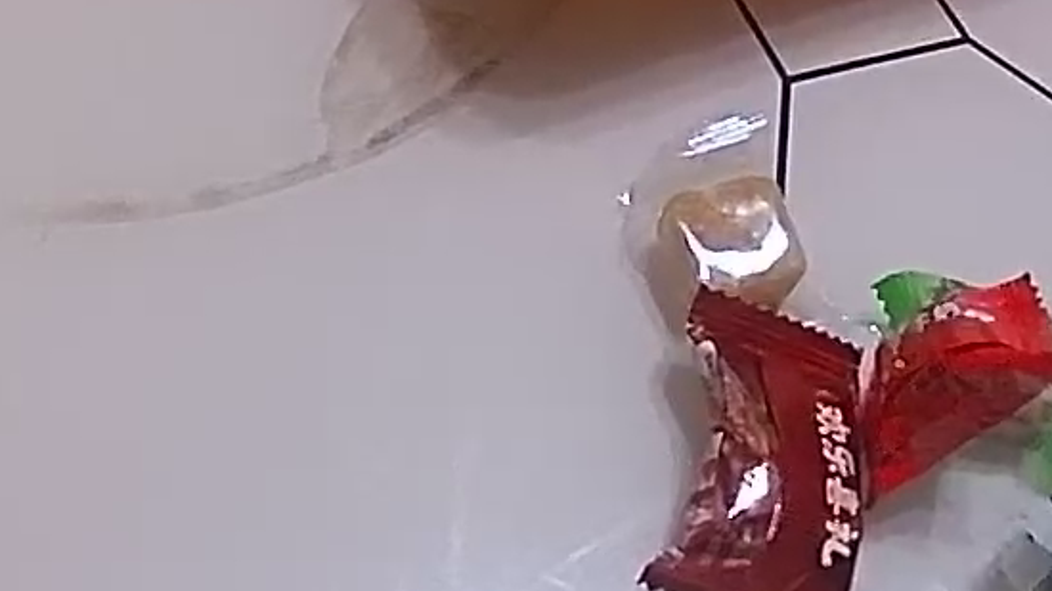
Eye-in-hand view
- Which vertical direction in the image is the small red packet at <974, 354> from the red candy wrapper at <773, 509>? Answer up or down.
- up
- With the red candy wrapper at <773, 509> as reference, answer right or left: where is the small red packet at <974, 354> in the image?
- right
- Does the small red packet at <974, 354> come in narrower than 0.01m?
- no
